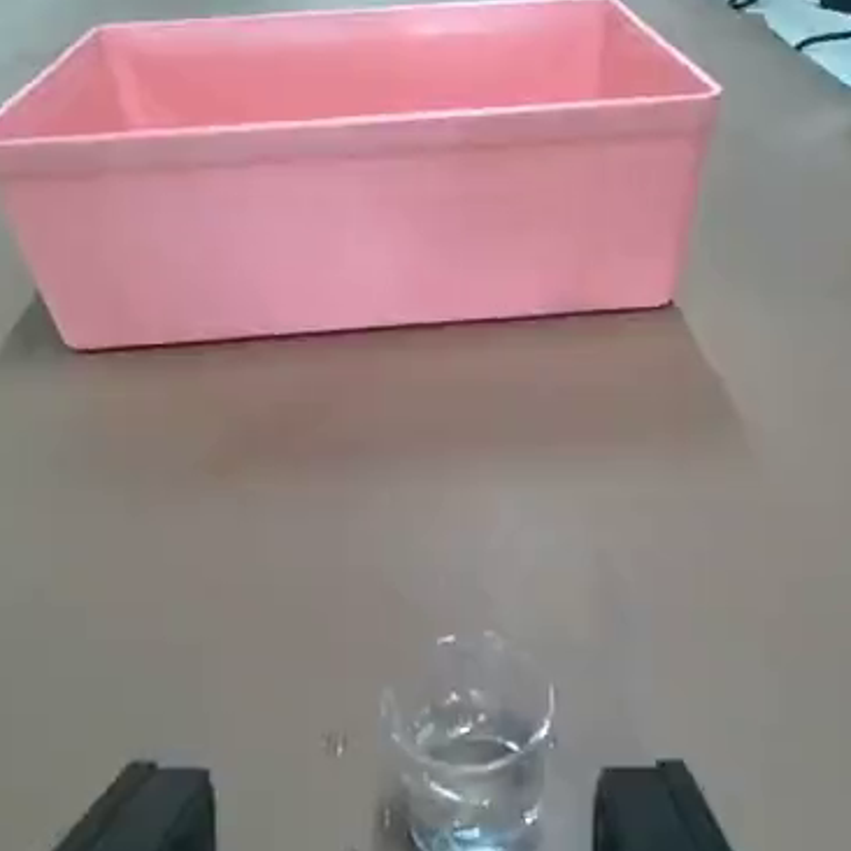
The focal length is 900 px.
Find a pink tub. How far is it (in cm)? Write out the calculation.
Location: (291, 173)
Endpoints: (2, 192), (703, 148)
Size in pixels = √((703 − 2)² + (192 − 148)²) = 702 px
Actual size ≈ 29.9 cm
Distance = focal length × actual size ÷ size in pixels = 900 × 29.9 ÷ 702 = 38.3 cm
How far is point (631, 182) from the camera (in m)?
0.397
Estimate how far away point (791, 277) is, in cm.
47.3
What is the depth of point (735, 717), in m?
0.256
